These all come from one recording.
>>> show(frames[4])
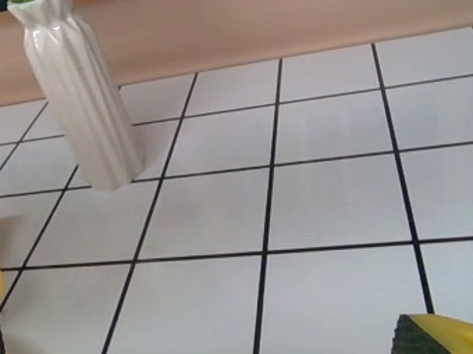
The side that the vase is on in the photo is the left.
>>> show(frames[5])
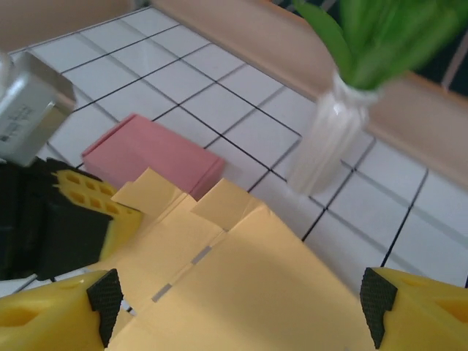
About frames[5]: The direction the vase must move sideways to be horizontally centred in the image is left.
